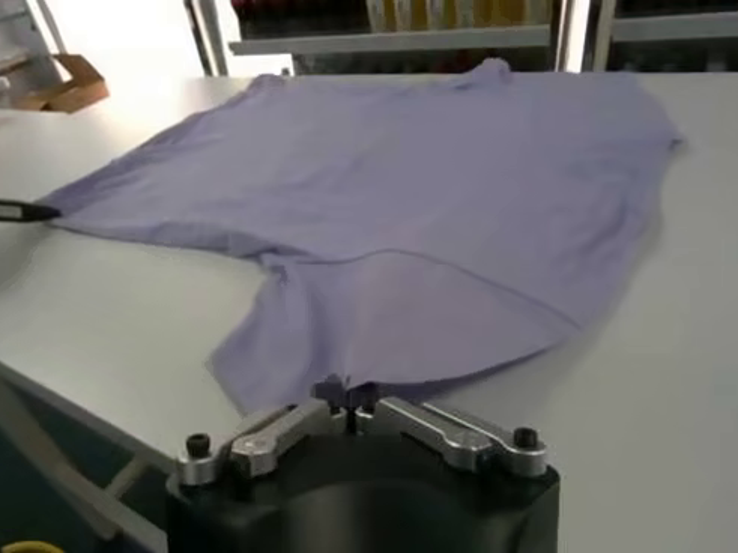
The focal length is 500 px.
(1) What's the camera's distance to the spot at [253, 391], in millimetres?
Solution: approximately 265 millimetres
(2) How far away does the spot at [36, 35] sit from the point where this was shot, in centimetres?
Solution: approximately 277.0 centimetres
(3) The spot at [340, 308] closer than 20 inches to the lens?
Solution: yep
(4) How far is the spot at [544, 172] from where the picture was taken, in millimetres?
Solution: approximately 433 millimetres
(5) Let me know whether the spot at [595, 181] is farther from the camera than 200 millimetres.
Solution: yep
